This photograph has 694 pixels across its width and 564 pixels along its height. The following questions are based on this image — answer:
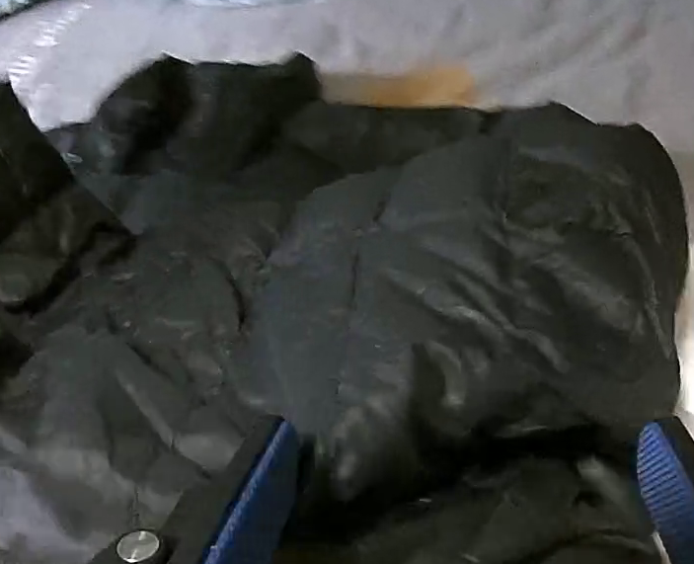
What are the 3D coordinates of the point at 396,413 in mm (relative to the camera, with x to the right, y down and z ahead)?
(12, 34, 157)

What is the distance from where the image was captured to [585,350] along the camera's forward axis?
0.161m

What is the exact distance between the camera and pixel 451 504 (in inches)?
6.58

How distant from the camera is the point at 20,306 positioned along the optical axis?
24.5 centimetres

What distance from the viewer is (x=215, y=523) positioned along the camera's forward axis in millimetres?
83

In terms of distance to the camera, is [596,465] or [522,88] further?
[522,88]

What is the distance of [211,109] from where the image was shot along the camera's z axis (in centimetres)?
35.5

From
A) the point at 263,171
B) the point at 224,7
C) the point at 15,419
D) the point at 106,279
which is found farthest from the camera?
the point at 224,7

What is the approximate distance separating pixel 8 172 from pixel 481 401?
0.801 feet

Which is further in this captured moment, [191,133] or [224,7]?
[224,7]

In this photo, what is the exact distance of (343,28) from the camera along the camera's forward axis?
48.4 centimetres

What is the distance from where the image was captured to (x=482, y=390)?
6.24 inches

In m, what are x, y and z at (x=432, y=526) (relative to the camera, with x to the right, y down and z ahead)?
(0.022, 0.070, 0.163)

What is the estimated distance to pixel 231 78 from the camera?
14.78 inches

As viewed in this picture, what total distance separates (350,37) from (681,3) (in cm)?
30.0

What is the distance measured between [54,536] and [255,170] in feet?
0.716

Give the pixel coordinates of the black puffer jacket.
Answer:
(472, 273)

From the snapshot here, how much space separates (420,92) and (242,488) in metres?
0.351
